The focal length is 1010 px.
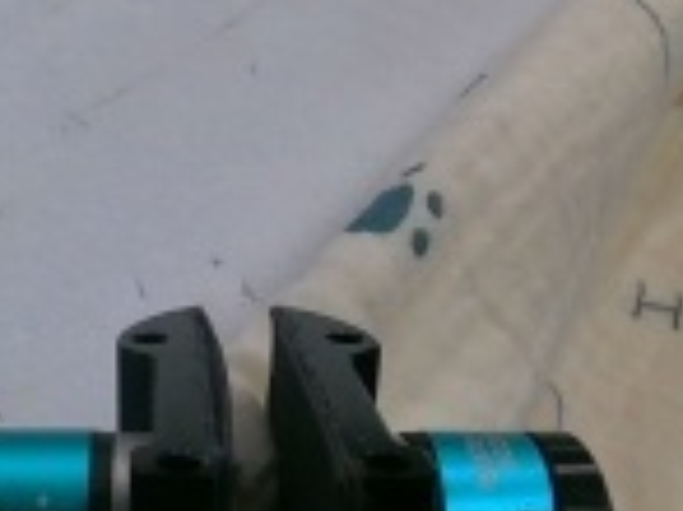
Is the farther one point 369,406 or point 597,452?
point 597,452

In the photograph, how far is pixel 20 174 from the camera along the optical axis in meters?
0.201

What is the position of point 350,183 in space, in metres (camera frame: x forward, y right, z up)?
(0.225, 0.001, 0.015)

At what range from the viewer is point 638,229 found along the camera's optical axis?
0.236 m

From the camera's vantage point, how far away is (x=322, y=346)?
0.102 meters

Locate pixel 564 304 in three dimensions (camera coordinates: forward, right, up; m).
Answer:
(0.190, 0.038, -0.009)

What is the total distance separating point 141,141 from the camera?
21.7 cm

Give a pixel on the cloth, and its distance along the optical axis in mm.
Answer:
(643, 229), 237 mm

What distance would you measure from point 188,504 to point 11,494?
0.015 metres

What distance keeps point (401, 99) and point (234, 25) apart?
45 millimetres

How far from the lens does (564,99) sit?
0.625 ft

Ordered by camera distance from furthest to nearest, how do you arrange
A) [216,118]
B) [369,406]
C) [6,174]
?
[216,118], [6,174], [369,406]

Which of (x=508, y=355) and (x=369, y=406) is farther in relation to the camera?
(x=508, y=355)

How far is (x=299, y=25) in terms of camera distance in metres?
0.260

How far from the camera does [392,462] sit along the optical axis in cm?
8.1

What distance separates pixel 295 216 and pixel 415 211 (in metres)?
0.053

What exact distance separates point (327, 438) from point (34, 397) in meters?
0.097

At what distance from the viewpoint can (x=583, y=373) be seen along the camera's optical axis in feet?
0.669
